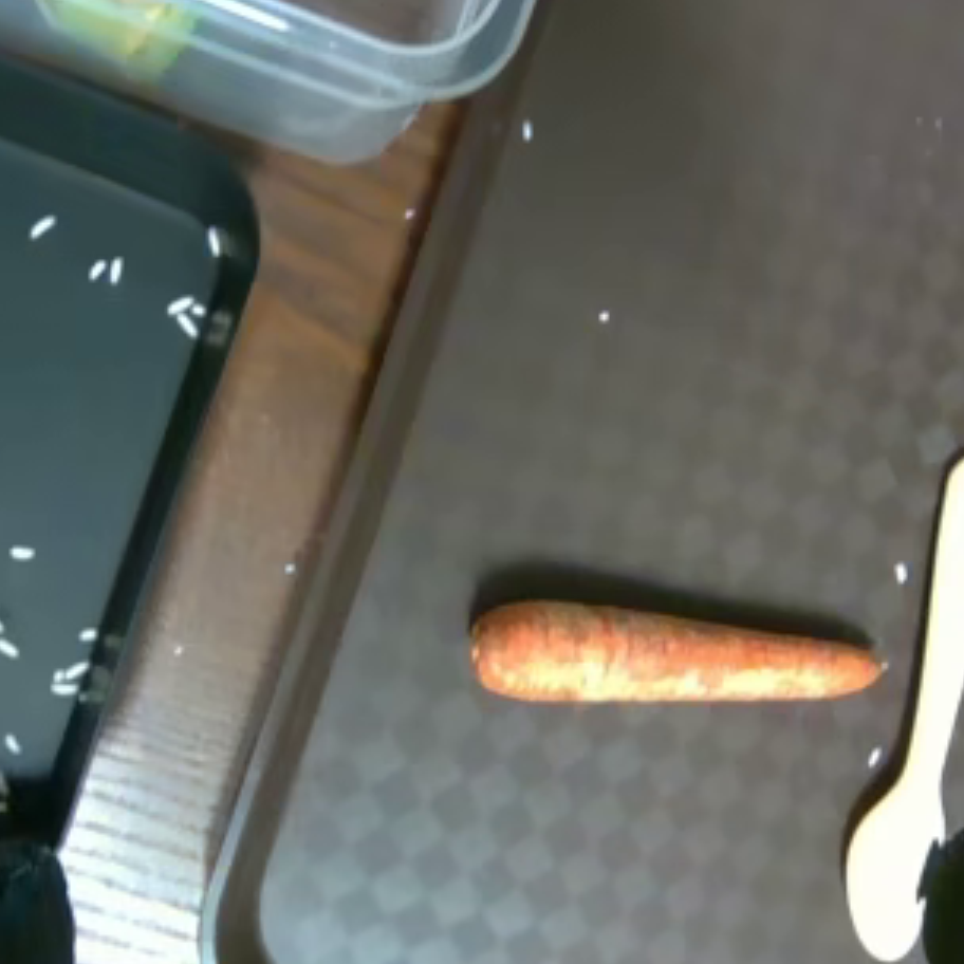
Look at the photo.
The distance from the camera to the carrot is twenty-eight centimetres.
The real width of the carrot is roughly two centimetres.
